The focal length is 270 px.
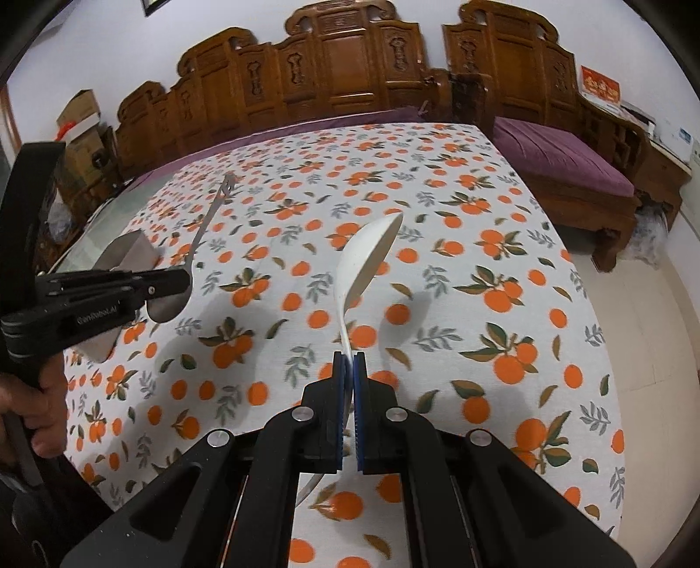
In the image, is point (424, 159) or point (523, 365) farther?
point (424, 159)

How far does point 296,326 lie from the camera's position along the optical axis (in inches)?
9.14

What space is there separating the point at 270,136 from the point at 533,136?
42.15 inches

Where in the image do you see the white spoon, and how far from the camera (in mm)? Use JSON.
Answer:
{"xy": [367, 262], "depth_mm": 128}

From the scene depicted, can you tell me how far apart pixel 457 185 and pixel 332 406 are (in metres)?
0.35

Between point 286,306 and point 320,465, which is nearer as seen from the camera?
point 320,465

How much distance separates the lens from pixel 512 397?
16.1 cm

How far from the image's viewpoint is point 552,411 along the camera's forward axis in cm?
14.4

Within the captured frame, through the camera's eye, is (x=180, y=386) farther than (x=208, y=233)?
No

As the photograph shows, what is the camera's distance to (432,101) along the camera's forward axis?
694 mm

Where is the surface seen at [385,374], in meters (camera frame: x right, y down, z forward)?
(0.028, 0.059, 0.193)

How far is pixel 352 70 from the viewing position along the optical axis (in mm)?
903

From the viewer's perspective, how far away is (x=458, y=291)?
0.23 metres

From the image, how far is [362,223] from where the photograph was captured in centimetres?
30.7

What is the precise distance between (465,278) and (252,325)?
0.665 ft

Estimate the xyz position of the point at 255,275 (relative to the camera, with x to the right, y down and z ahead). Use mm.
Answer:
(-101, -21, 282)

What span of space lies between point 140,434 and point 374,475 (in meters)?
0.22

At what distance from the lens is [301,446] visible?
0.07m
